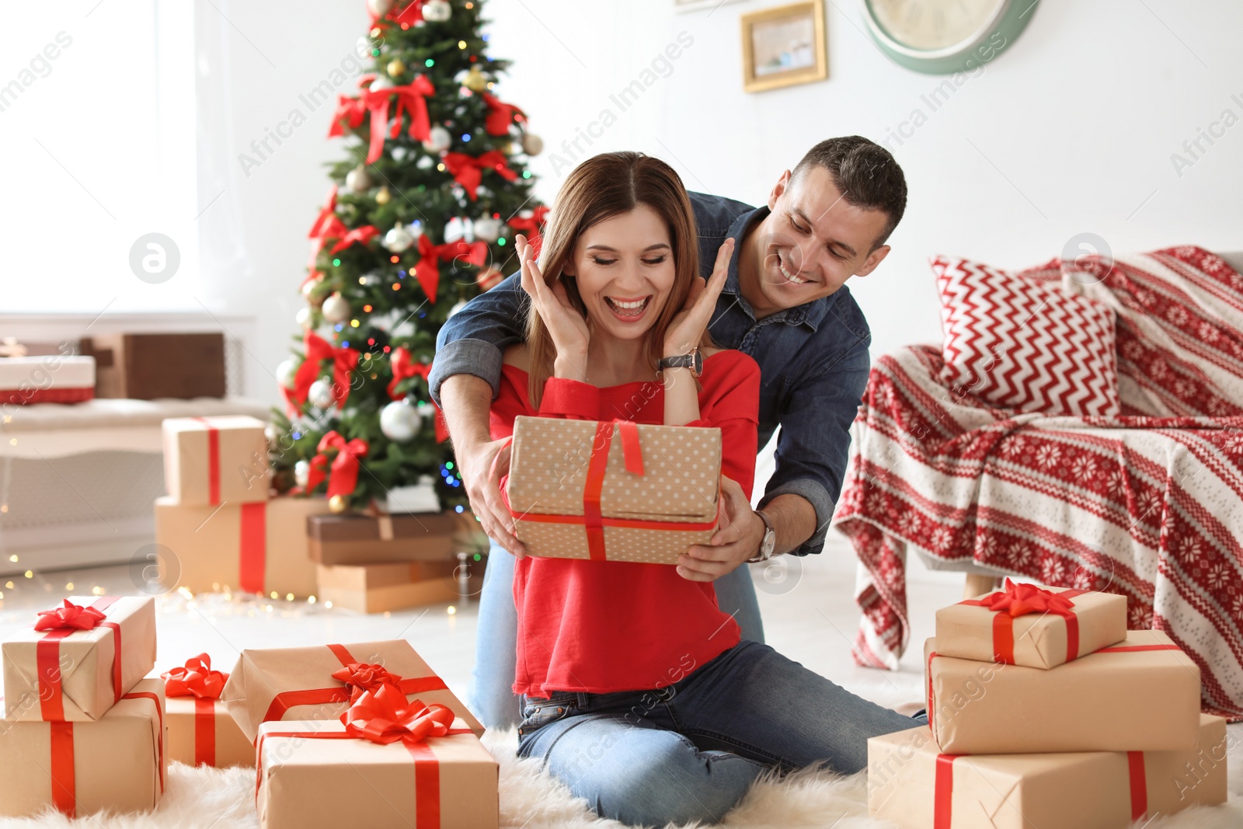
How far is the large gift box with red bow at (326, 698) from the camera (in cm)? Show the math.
Endpoints: (221, 699), (456, 696)
Real span ≈ 32.3 cm
Span in the image = √((456 − 221)² + (699 − 696)²) = 235 px
Focal length ≈ 1100 px
Depth = focal length × real span ÷ span in the image = 1100 × 32.3 ÷ 235 = 151.2 cm
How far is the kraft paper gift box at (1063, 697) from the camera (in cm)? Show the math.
Endpoints: (928, 699), (1200, 690)
Real span ≈ 32.9 cm
Span in the image = √((1200 − 928)² + (699 − 690)²) = 272 px
Depth = focal length × real span ÷ span in the image = 1100 × 32.9 ÷ 272 = 133.1 cm
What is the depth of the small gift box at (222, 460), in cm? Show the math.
Endpoints: (164, 460), (268, 460)
Real span ≈ 29.7 cm
Span in the image = 268 − 164 = 104 px
Depth = focal length × real span ÷ span in the image = 1100 × 29.7 ÷ 104 = 314.1 cm
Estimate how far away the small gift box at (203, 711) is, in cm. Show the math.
Endpoints: (206, 653), (206, 764)
Real span ≈ 16.1 cm
Span in the image = 764 − 653 = 111 px
Depth = focal length × real span ÷ span in the image = 1100 × 16.1 ÷ 111 = 159.5 cm
